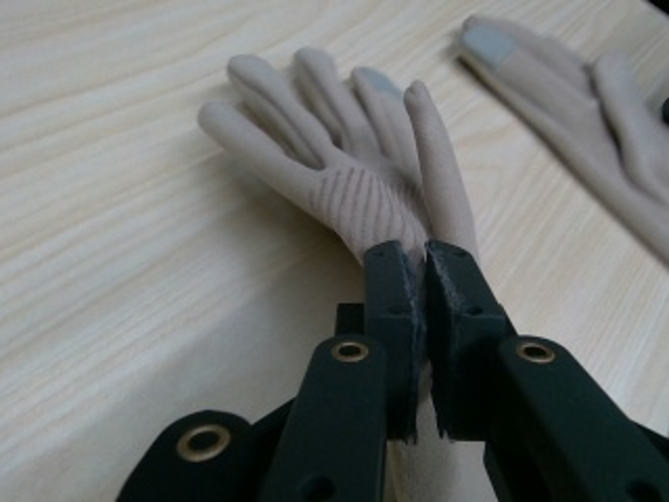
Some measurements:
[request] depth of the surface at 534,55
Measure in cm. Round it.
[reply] 25 centimetres
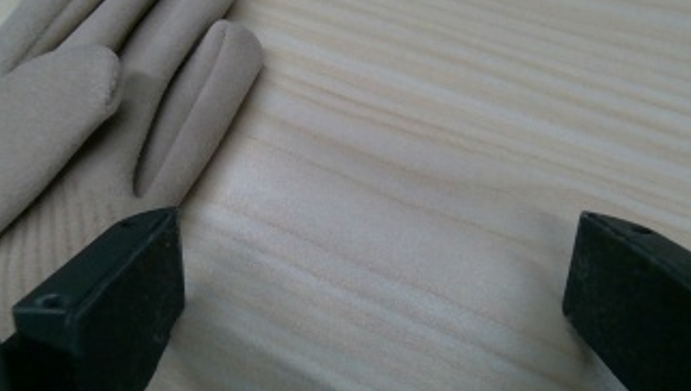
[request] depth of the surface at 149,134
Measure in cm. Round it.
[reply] 12 centimetres
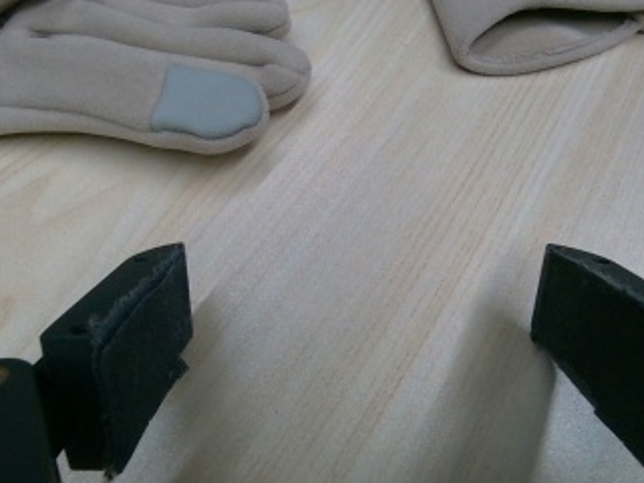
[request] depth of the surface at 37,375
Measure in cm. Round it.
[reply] 6 centimetres
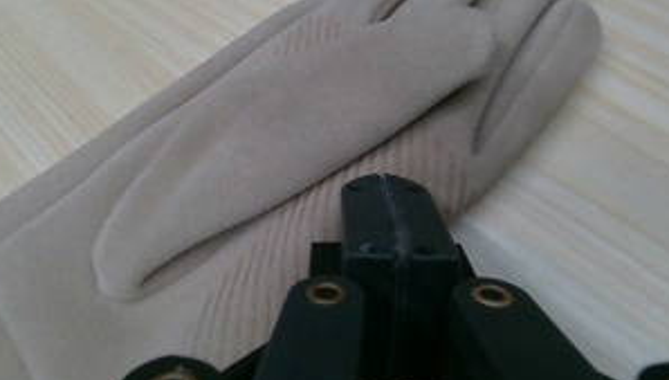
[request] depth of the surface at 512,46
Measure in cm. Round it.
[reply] 12 centimetres
